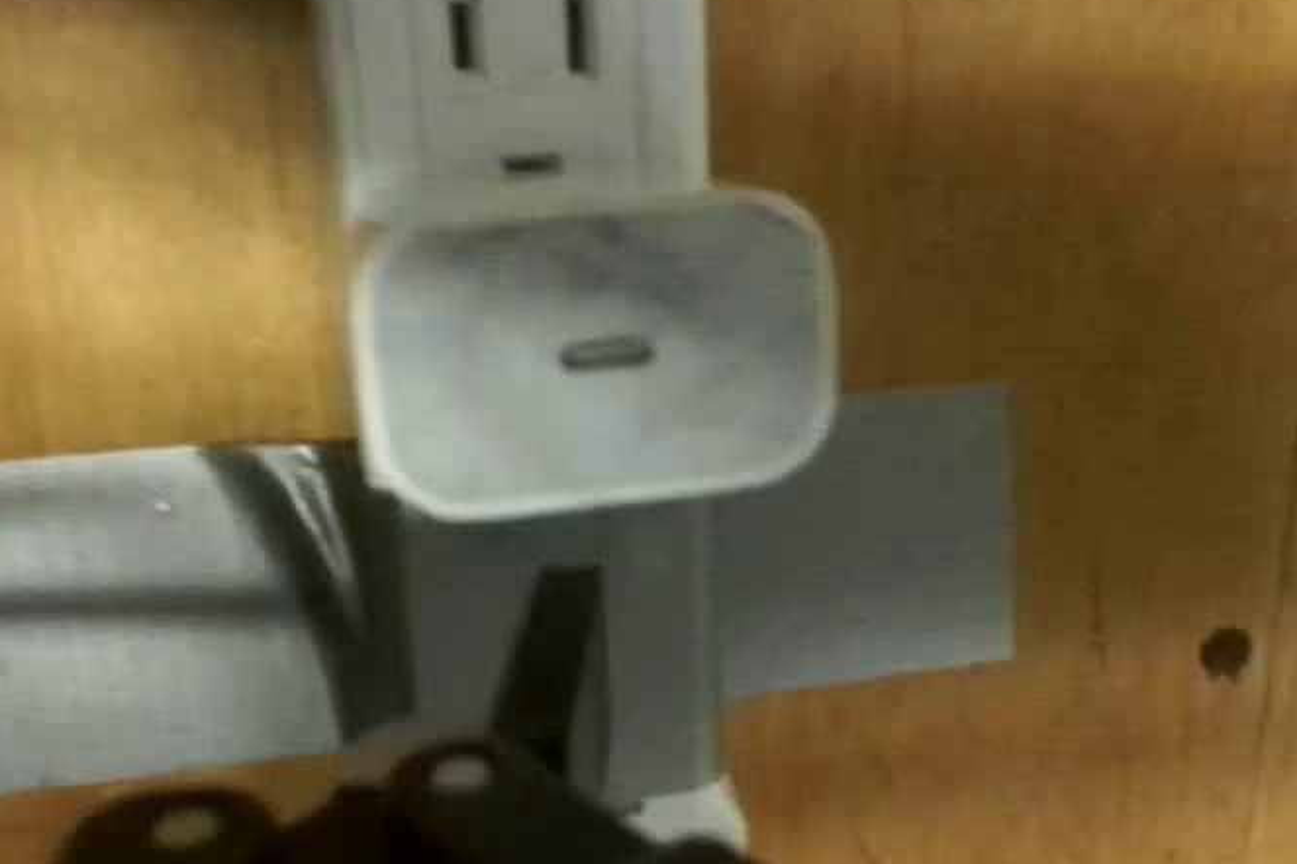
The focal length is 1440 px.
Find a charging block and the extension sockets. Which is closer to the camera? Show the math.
Charging block: pixel (602, 404), depth: about 13.8 cm
Extension sockets: pixel (526, 100), depth: about 16.4 cm
Compare the depths: 13.8 < 16.4
Closer: charging block
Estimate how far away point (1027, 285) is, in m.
0.217
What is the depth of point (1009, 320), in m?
0.218
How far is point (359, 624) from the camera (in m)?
0.206
